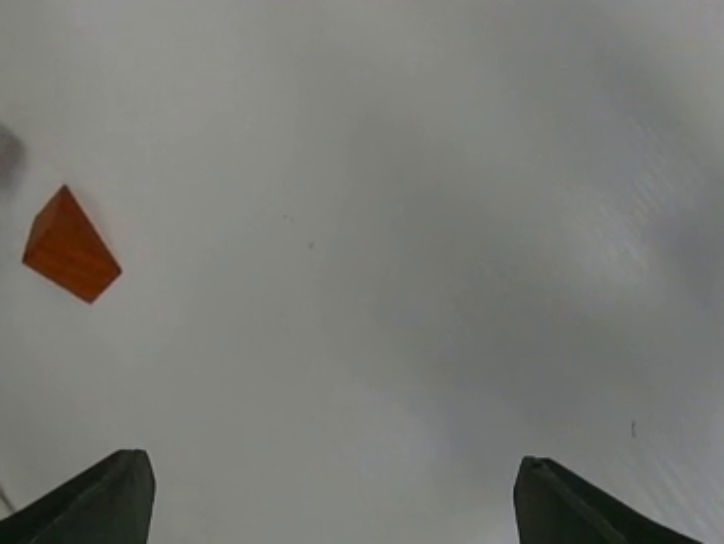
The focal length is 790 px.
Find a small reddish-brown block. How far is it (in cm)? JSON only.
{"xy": [67, 251], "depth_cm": 39.6}
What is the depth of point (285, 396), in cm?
37.8
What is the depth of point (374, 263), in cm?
35.0
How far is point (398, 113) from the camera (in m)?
0.34
